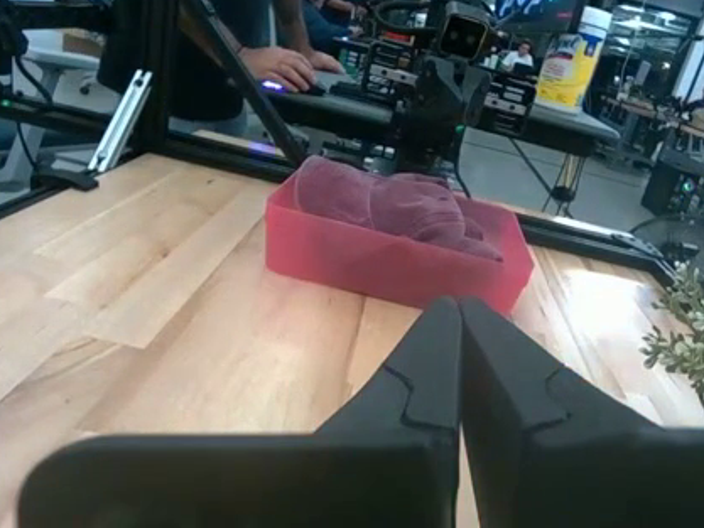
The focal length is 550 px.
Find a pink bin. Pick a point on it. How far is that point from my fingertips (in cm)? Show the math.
Where the fingertips would meet: pixel (459, 321), depth ≈ 10.9 cm
Pink bin: pixel (389, 267), depth ≈ 50.2 cm
Forward = object depth - fingertip depth = 50.2 - 10.9 = 39.3 cm
Right of the fingertips ≈ -2.6 cm
Down from the fingertips ≈ 1.7 cm
Total distance = √(forward² + right² + down²) = √(39.3² + (-2.6)² + 1.7²) = 39.4 cm
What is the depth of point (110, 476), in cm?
3.5
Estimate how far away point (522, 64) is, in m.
0.616
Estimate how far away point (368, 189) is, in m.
0.555
